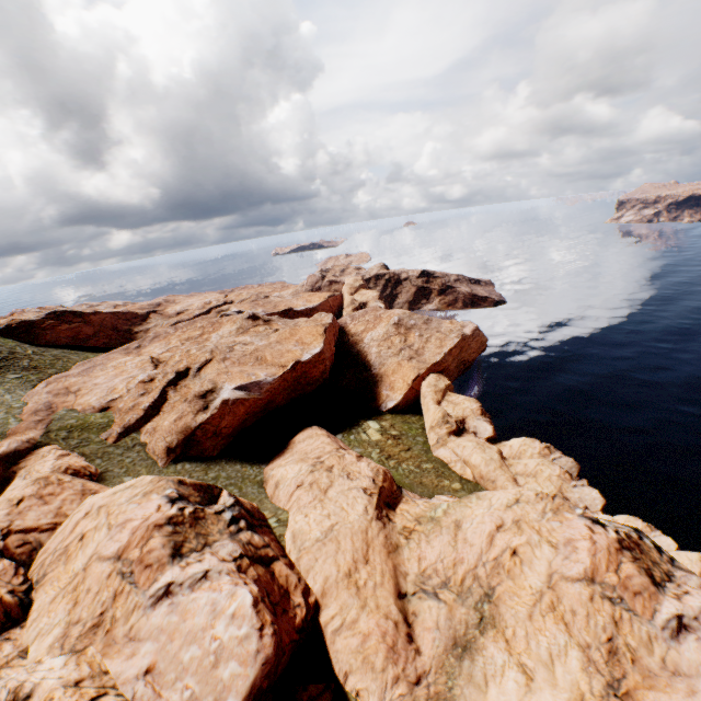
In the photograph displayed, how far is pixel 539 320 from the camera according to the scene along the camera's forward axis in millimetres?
74625

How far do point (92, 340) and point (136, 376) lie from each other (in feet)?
92.7

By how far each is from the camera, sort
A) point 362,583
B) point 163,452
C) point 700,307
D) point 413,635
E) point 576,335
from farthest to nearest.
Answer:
1. point 700,307
2. point 576,335
3. point 163,452
4. point 362,583
5. point 413,635

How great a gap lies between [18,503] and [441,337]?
50891 mm

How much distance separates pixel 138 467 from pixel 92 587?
1565cm

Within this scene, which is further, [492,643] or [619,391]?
[619,391]

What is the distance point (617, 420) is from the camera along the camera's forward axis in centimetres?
4288

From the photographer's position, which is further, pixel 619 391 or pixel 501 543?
pixel 619 391

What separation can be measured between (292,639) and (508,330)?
67.5 metres

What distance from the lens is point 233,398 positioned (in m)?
36.1

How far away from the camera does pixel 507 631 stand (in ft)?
59.8

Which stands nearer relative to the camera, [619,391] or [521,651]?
[521,651]

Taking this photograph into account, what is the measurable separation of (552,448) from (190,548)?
118ft

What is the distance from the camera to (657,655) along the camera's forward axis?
16484 millimetres

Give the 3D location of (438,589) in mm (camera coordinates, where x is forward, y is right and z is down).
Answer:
(20891, 5255, 14264)

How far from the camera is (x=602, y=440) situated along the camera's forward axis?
40.0 m

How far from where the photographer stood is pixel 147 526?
65.2ft

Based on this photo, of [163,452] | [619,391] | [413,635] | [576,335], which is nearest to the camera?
[413,635]

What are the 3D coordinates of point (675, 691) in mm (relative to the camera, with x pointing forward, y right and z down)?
(15562, 14420, 15149)

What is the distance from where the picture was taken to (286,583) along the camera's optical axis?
2033 centimetres

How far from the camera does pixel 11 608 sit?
59.7 ft

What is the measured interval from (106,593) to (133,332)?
6371 centimetres

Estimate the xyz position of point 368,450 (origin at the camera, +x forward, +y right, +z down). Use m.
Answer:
(38.66, 1.99, 11.05)
